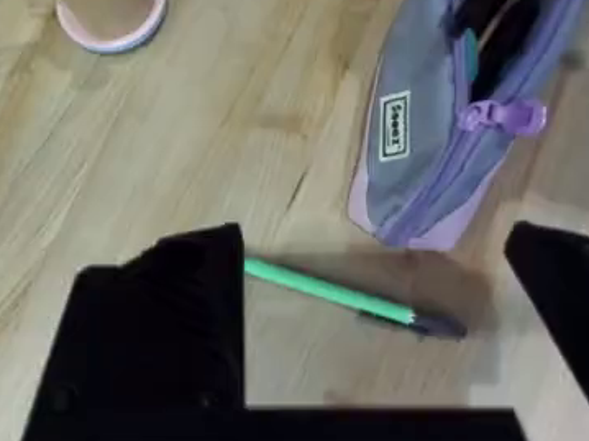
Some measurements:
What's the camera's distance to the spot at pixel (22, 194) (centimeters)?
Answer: 39.9 cm, roughly.
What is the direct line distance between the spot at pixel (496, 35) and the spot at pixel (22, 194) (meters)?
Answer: Close to 0.327 m.
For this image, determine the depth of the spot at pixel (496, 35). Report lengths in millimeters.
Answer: The spot at pixel (496, 35) sits about 373 mm away.
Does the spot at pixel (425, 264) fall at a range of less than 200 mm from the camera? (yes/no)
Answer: no
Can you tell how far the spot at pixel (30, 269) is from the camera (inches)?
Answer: 15.3 in.
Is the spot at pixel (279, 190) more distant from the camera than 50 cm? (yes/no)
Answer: no
